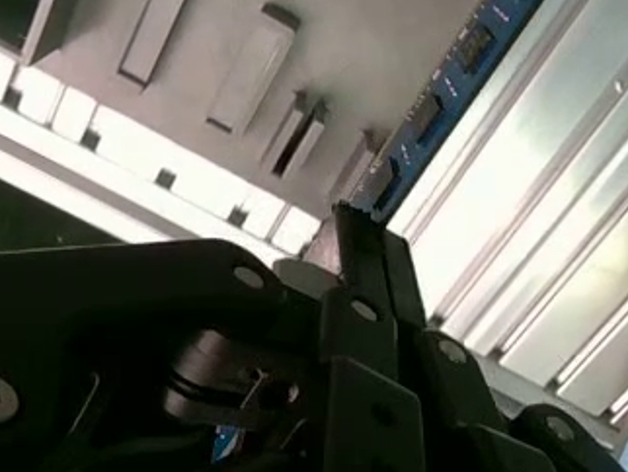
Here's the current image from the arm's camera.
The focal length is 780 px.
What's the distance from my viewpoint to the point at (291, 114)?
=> 13.2 inches
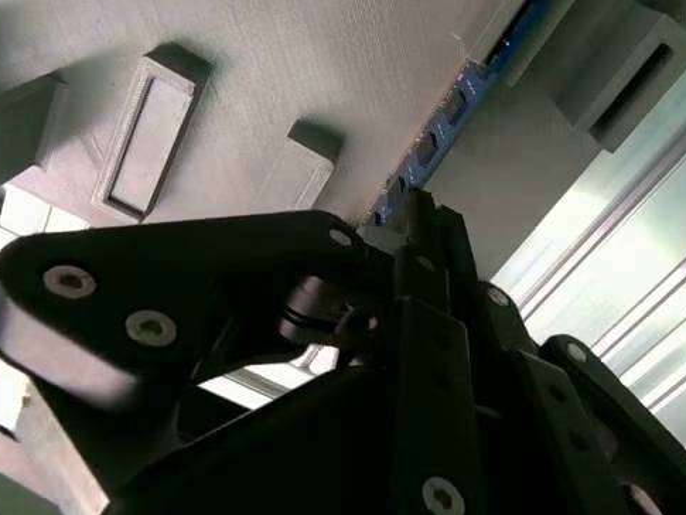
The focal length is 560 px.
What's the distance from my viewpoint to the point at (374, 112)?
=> 7.1 inches
